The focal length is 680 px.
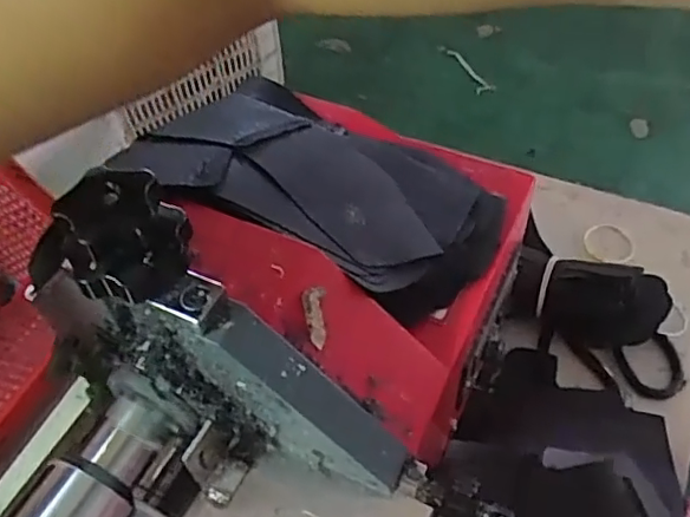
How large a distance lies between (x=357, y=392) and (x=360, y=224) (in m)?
0.09

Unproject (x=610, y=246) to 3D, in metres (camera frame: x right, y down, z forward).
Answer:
(0.248, -0.012, 0.629)

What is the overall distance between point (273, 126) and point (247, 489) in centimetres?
19.8

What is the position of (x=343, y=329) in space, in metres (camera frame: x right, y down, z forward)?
(-0.001, 0.033, 0.313)

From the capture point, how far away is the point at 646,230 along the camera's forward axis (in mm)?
635

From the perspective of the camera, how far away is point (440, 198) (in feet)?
1.33

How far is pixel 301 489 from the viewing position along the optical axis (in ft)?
1.02

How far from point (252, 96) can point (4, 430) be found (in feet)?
1.05

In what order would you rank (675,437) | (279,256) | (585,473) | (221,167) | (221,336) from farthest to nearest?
(675,437)
(585,473)
(221,167)
(279,256)
(221,336)

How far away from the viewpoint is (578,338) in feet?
1.82

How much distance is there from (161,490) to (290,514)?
0.250 ft

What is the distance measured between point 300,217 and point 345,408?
100 mm

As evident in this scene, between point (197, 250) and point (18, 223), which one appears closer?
point (197, 250)

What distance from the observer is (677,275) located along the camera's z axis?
2.006 feet

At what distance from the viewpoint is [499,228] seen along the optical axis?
1.312 feet

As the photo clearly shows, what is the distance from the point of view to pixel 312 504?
306 mm

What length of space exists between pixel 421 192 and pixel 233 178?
0.396ft

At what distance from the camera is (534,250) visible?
577mm

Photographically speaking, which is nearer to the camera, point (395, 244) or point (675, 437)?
point (395, 244)

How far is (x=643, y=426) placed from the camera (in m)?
0.50

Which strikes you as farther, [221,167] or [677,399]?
[677,399]

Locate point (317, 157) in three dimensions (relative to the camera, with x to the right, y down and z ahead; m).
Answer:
(-0.016, -0.057, 0.385)

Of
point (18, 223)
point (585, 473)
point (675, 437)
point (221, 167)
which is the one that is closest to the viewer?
point (221, 167)
